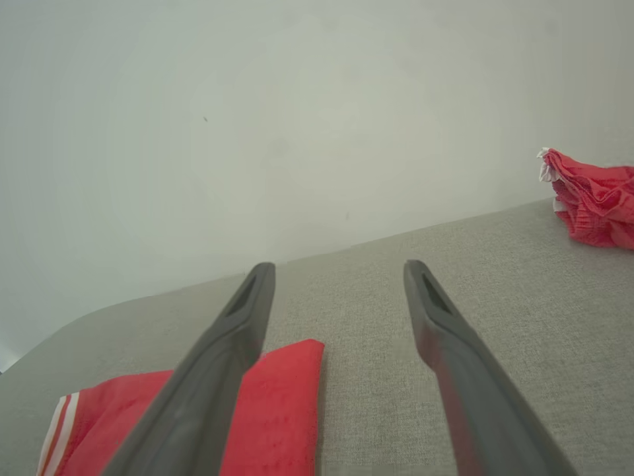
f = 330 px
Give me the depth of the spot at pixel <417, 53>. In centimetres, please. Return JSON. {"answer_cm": 51.8}
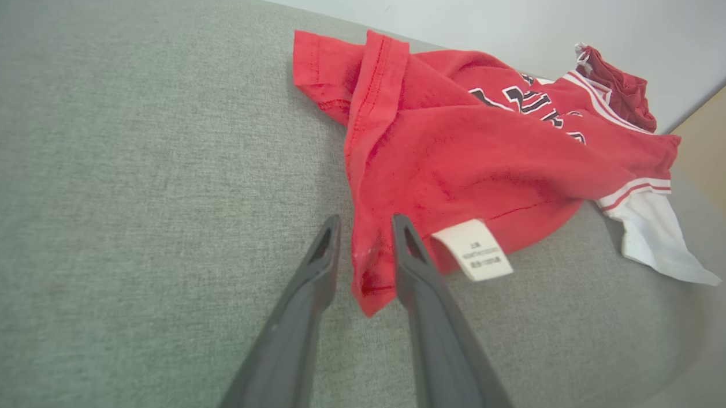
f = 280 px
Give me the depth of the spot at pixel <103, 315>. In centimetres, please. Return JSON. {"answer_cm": 10.3}
